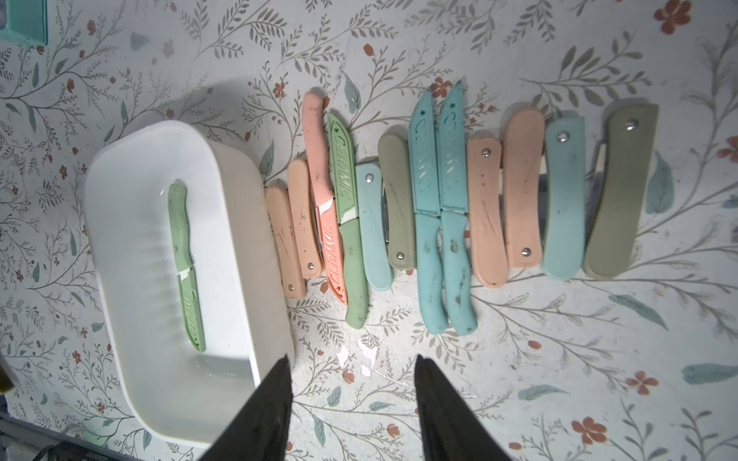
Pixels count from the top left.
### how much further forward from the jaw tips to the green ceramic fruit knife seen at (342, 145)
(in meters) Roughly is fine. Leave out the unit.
0.16

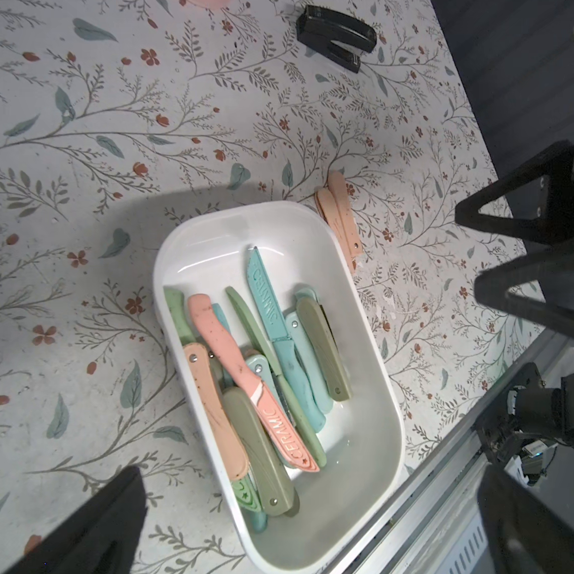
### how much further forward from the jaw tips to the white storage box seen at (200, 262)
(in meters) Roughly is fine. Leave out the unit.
0.21

